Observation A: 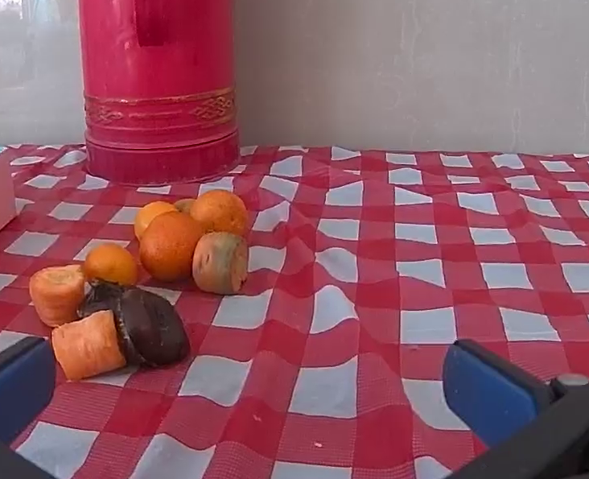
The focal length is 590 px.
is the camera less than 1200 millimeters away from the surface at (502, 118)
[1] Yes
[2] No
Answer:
1
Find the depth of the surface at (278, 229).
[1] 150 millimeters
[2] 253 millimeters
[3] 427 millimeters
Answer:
3
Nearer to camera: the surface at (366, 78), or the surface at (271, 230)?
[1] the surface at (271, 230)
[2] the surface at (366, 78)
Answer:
1
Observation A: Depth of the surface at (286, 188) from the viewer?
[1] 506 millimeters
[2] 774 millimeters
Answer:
1
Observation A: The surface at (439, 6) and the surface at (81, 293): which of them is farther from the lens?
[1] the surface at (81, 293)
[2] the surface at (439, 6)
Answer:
2
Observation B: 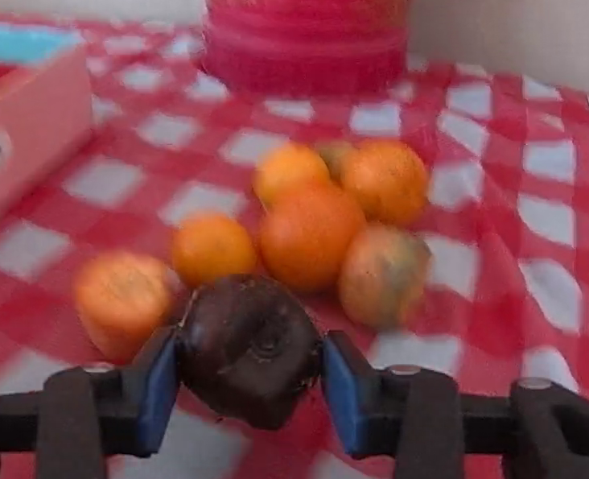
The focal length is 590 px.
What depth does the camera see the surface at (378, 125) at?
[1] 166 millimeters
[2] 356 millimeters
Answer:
2
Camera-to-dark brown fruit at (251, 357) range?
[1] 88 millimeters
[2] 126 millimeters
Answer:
2
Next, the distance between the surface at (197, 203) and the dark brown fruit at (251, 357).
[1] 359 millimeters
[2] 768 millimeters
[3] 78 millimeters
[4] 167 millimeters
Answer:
4
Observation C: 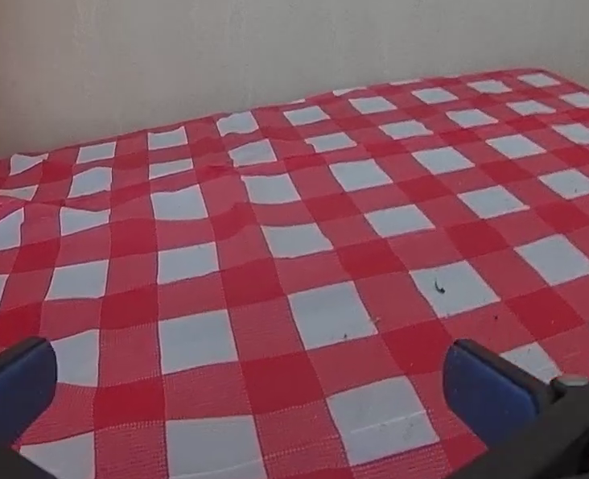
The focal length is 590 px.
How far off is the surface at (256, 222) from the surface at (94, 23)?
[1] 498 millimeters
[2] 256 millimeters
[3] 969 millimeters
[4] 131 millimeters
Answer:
2
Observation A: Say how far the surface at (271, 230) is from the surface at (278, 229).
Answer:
6 millimeters
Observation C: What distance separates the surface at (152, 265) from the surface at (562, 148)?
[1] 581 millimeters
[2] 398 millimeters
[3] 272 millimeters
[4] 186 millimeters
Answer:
3
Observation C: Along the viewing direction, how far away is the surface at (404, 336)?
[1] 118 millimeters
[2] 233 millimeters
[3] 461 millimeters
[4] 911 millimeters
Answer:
2
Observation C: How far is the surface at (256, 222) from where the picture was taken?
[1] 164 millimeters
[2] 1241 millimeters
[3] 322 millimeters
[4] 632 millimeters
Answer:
3
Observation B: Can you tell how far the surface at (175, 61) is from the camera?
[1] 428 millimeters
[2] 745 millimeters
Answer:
1
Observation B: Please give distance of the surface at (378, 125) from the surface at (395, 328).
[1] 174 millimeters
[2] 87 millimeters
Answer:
1
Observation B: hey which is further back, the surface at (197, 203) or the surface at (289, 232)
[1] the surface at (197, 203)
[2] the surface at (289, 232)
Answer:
1
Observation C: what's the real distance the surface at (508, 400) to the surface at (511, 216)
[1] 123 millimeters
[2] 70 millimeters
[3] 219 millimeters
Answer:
3
